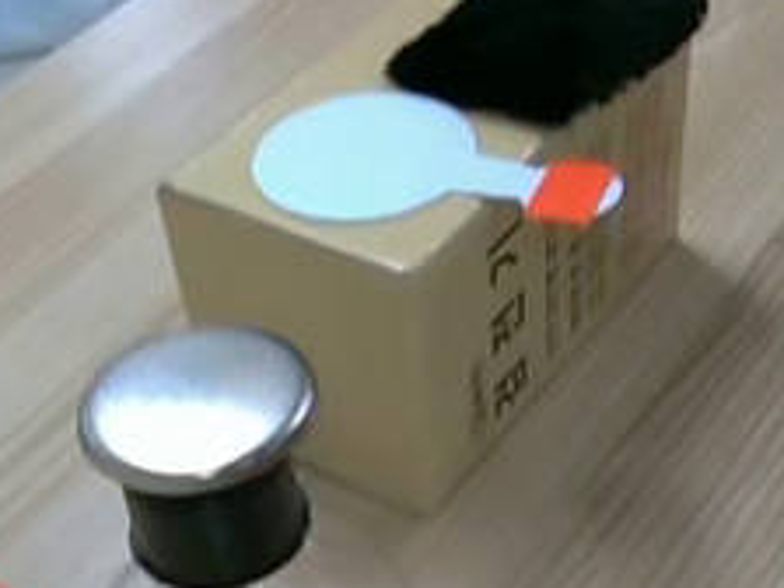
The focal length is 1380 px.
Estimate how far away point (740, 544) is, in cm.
42.8
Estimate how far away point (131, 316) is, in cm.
54.8
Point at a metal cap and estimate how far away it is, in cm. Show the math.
Position in the image: (190, 414)
Edge pixels: (78, 413), (309, 413)
Size in pixels = 309 − 78 = 231 px
Actual size ≈ 4.7 cm
Distance from the camera = focal length × actual size ÷ size in pixels = 1380 × 4.7 ÷ 231 = 28.1 cm
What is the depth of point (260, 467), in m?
0.266
